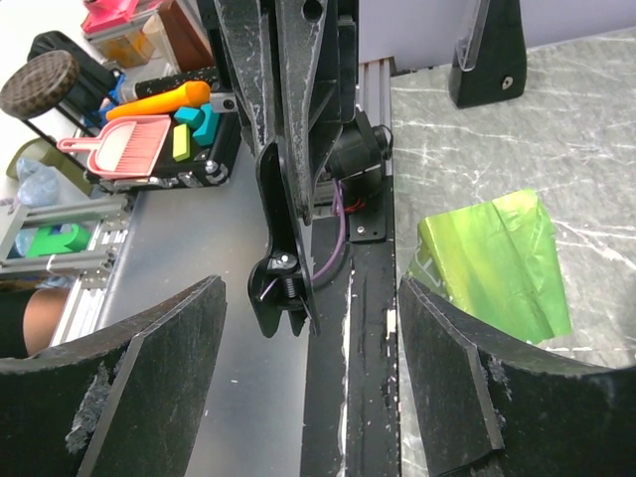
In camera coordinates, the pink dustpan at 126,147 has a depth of 28.4 inches.
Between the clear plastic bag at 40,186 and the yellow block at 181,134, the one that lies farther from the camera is the clear plastic bag.
